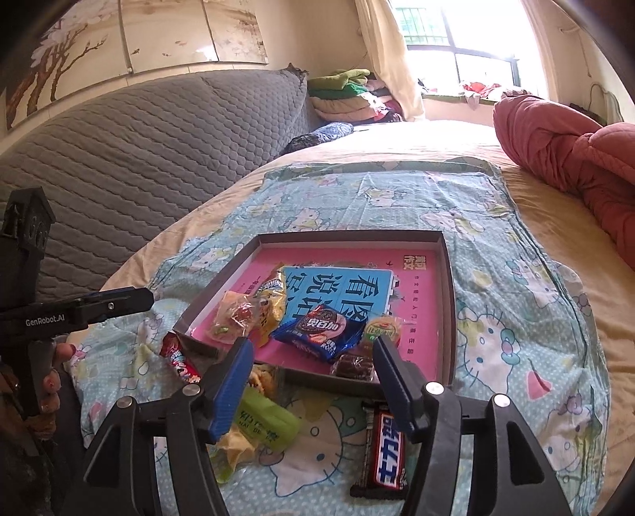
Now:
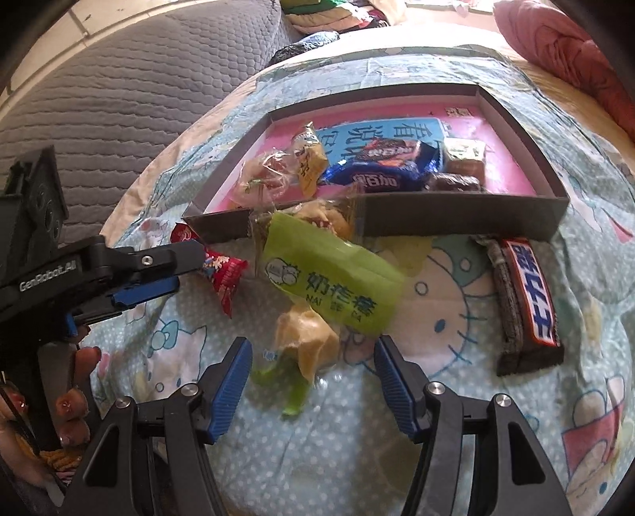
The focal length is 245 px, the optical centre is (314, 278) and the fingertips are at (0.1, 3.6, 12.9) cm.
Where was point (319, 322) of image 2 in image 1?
[241, 439]
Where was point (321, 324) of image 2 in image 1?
[243, 441]
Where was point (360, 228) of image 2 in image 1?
[281, 387]
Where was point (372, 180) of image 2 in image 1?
[303, 348]
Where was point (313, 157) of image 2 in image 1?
[270, 314]
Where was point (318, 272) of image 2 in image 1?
[246, 411]
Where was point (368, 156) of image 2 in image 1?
[306, 325]
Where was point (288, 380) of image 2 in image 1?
[223, 463]
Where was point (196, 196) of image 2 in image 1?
[186, 308]
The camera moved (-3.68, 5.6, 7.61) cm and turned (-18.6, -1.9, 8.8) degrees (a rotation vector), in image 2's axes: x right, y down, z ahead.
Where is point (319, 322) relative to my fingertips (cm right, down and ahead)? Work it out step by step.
In image 1: (241, 439)
Lens distortion: too large to triangulate
Depth by eye ≈ 11.1 cm
Right of the camera = (x − centre x) × depth ÷ focal length = (319 − 314) × 11.1 ÷ 245 = 0.2 cm
Down from the camera = (y − centre y) × depth ÷ focal length = (322 − 278) × 11.1 ÷ 245 = 2.0 cm
From the fingertips = (right, down, depth) − fingertips = (0.2, 2.0, 11.1) − (0.1, 3.6, 12.9) = (0.1, -1.6, -1.8) cm
Is that point where the fingertips would close? no
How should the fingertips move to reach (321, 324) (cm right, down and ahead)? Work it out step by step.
In image 1: (243, 441)
Lens distortion: too large to triangulate
Depth by eye ≈ 11.1 cm
Right of the camera = (x − centre x) × depth ÷ focal length = (321 − 314) × 11.1 ÷ 245 = 0.3 cm
Down from the camera = (y − centre y) × depth ÷ focal length = (324 − 278) × 11.1 ÷ 245 = 2.1 cm
From the fingertips = (right, down, depth) − fingertips = (0.3, 2.1, 11.1) − (0.1, 3.6, 12.9) = (0.2, -1.5, -1.8) cm
Is that point where the fingertips would close? no
